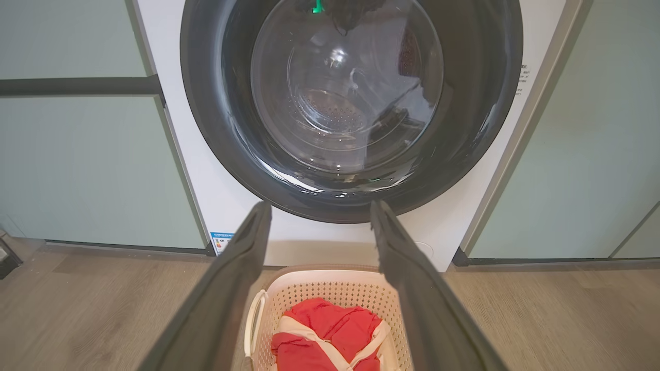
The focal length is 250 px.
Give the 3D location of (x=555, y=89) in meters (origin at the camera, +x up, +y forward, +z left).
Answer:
(0.144, 0.404, -0.374)

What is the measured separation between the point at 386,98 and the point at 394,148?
95mm

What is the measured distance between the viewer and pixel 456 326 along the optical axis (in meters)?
0.06

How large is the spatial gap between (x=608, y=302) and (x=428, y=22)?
2.851ft

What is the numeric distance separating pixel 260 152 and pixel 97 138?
31.5cm

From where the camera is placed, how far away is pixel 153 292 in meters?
0.64

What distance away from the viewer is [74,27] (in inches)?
14.15

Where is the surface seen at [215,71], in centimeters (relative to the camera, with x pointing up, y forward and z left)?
(16.0, 37.9, 16.8)

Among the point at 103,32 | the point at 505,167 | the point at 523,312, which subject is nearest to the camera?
the point at 103,32

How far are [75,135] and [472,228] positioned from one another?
33.65 inches

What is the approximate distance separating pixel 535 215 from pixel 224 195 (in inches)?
27.08

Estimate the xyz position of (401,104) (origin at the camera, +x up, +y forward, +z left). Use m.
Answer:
(0.123, 0.429, -0.125)

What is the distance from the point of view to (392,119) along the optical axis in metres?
0.45

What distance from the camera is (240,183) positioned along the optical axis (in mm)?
477

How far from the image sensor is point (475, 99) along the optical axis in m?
0.38

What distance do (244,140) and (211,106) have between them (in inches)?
2.95

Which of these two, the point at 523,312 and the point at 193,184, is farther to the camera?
the point at 523,312

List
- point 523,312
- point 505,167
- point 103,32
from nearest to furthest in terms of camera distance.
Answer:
point 103,32
point 505,167
point 523,312

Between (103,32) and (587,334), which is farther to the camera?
(587,334)

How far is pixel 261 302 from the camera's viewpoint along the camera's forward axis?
0.47 metres

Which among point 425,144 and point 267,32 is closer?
point 267,32

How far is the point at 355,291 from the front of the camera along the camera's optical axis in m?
0.56

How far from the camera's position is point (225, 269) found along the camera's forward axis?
0.07 m
